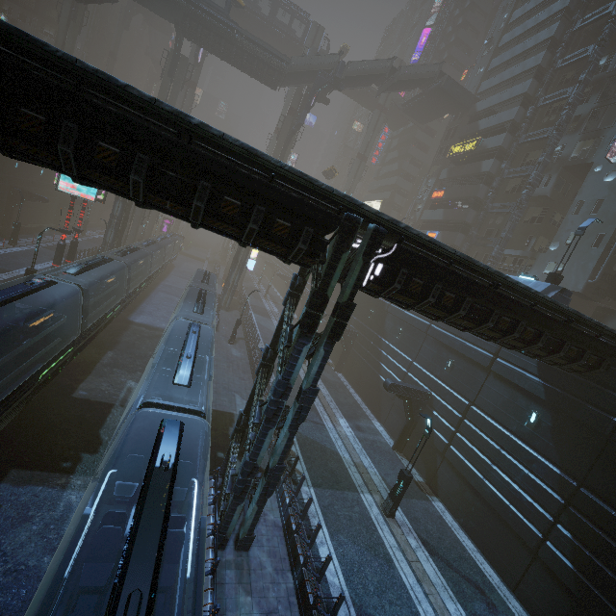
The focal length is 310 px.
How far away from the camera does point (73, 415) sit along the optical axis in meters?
15.3

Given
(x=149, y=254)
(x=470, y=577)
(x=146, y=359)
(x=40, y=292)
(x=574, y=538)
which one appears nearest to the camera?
(x=574, y=538)

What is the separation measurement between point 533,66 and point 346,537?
4900 cm

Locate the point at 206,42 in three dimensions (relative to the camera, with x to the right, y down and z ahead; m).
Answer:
(-11.52, -30.08, 34.94)

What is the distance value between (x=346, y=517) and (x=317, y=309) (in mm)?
11103

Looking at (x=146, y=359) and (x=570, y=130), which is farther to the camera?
(x=570, y=130)

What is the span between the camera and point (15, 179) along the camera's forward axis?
35969 millimetres

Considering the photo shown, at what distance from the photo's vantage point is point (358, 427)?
23.1 meters

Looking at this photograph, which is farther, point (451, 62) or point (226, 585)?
point (451, 62)

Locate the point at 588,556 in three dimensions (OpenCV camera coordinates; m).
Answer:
(10.87, 9.64, 11.93)

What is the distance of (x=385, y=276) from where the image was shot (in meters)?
9.04

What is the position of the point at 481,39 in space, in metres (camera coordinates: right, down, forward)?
(32.03, -49.42, 56.78)

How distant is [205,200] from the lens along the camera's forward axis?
7121mm

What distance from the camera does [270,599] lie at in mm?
9883

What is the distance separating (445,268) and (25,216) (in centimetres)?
5282

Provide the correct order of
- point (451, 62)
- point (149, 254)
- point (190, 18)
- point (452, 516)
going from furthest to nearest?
1. point (451, 62)
2. point (190, 18)
3. point (149, 254)
4. point (452, 516)

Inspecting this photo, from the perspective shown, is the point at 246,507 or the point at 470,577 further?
the point at 470,577

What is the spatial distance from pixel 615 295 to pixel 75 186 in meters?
43.9

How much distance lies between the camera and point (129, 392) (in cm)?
1855

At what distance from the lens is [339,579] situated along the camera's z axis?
11.4 m

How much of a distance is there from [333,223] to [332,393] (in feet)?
71.4

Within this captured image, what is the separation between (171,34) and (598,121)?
3090 inches

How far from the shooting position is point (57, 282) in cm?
1451
